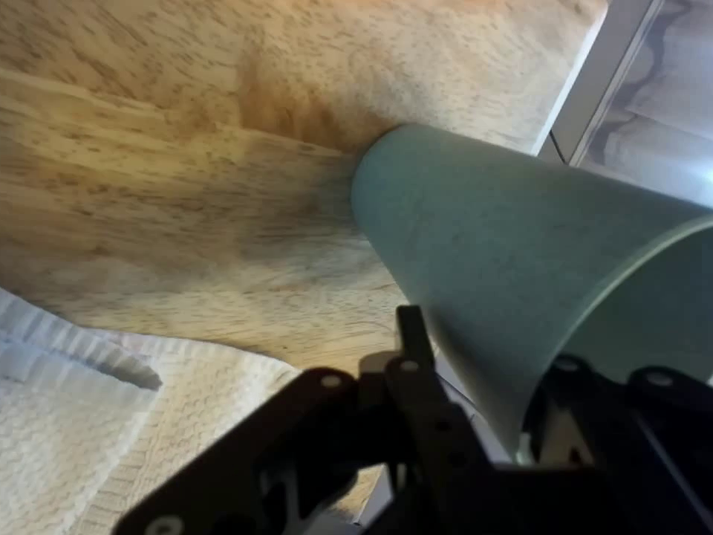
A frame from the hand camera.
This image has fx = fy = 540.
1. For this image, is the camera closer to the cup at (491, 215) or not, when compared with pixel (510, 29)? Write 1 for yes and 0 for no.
1
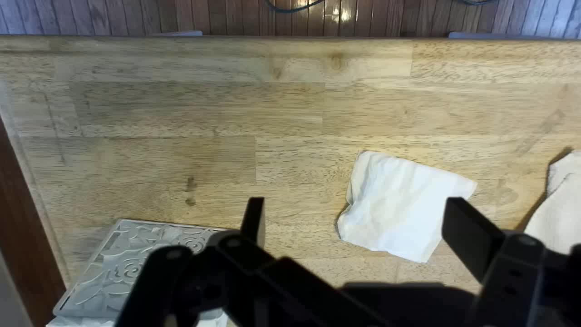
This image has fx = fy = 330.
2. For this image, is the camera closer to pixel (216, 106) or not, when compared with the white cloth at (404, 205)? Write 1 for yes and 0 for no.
1
